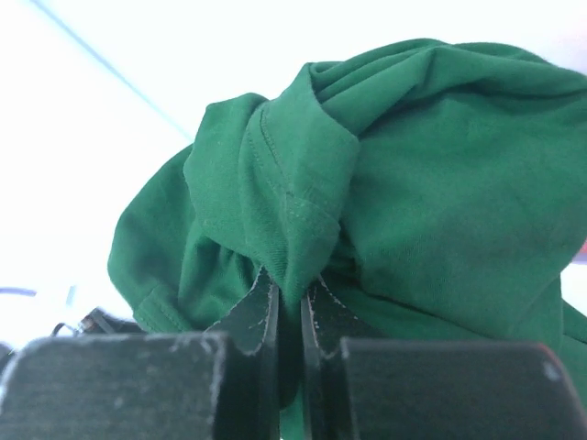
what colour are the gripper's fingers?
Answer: black or dark grey
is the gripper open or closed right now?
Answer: it's closed, with its fingers pinched together.
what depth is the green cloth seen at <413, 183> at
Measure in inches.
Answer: 6.1 inches
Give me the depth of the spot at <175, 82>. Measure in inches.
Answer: 33.5 inches
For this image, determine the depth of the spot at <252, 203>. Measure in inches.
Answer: 5.1 inches
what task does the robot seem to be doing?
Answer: picking up or handling a piece of fabric
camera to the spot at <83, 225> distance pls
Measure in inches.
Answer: 32.1 inches
